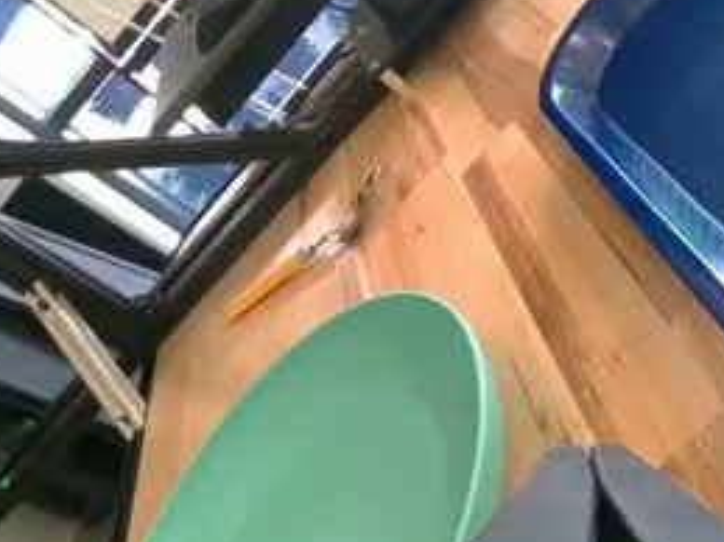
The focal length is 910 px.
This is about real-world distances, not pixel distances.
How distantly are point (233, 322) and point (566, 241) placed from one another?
35.6 centimetres

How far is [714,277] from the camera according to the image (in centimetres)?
27.5

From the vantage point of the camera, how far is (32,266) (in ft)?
2.58

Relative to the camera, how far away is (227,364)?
657 millimetres

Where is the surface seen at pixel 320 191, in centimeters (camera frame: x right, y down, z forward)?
(-2.9, -6.1, 72.1)

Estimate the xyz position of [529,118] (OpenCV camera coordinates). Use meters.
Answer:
(0.094, -0.084, 0.501)

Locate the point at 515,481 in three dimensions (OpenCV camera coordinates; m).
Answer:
(0.057, 0.078, 0.328)

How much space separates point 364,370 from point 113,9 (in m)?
3.11

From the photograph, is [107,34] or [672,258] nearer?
[672,258]

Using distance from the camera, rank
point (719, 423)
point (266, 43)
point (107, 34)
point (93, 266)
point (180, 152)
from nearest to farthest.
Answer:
point (719, 423) → point (180, 152) → point (93, 266) → point (266, 43) → point (107, 34)

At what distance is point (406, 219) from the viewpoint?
554mm

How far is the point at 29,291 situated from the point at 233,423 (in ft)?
1.22

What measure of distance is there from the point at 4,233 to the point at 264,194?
0.667 feet

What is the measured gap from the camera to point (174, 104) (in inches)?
45.14

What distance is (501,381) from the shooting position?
0.38 metres

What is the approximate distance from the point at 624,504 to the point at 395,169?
0.54m

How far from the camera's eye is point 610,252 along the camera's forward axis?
0.37 meters

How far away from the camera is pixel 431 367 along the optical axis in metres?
0.39

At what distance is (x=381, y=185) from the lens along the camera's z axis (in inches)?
24.43

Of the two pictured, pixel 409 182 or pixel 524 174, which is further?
pixel 409 182

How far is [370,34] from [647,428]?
0.52 metres

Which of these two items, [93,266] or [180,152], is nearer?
[180,152]

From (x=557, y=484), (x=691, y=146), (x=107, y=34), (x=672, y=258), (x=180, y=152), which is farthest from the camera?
(x=107, y=34)
